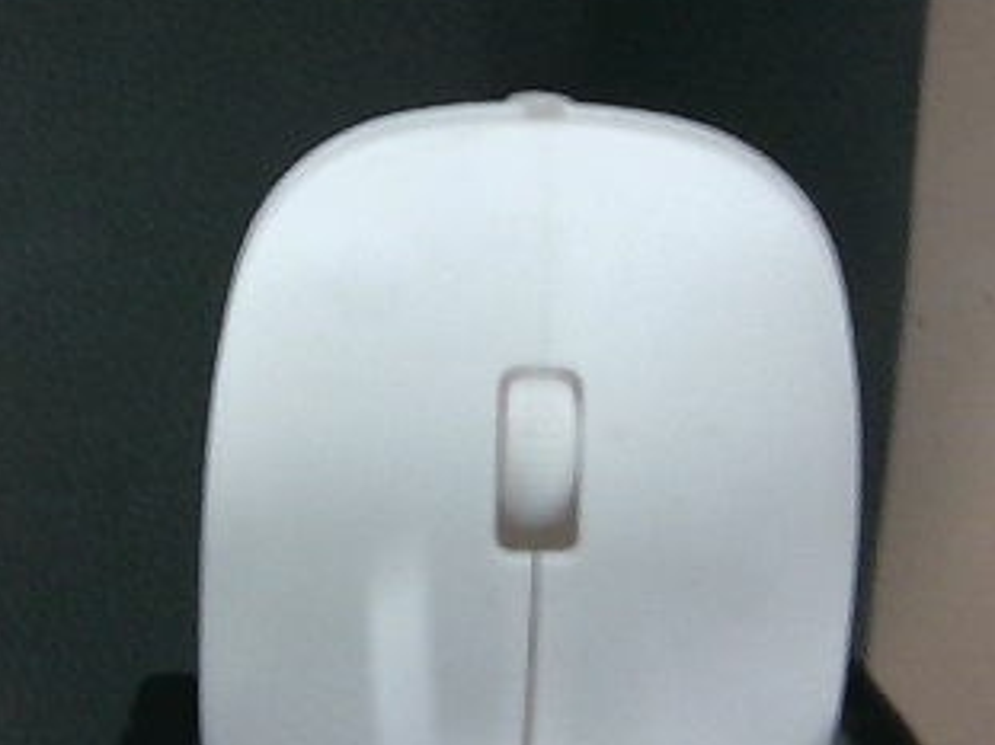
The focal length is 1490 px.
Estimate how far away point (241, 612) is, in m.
0.14
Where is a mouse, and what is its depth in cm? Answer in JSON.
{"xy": [529, 529], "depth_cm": 13.4}
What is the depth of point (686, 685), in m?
0.14
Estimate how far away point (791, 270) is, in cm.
13.1
